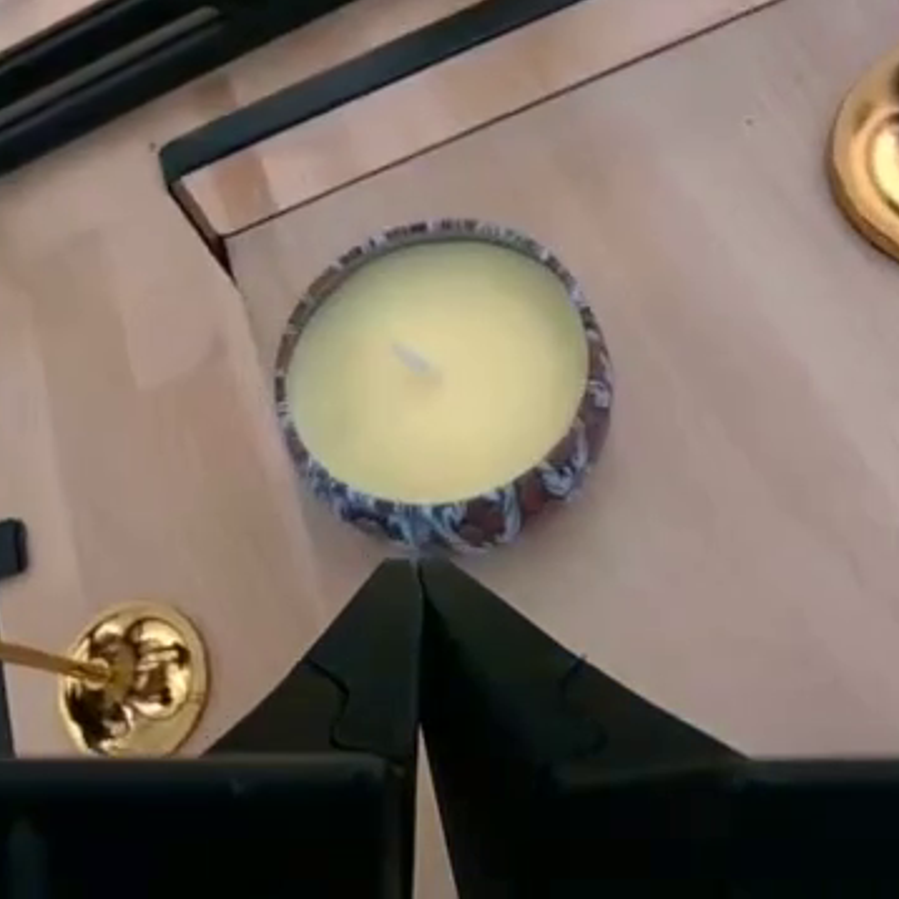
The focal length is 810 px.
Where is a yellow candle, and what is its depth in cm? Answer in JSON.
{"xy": [445, 375], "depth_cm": 14.6}
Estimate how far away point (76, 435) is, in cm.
38.6
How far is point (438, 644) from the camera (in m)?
0.08
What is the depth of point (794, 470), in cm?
15.2
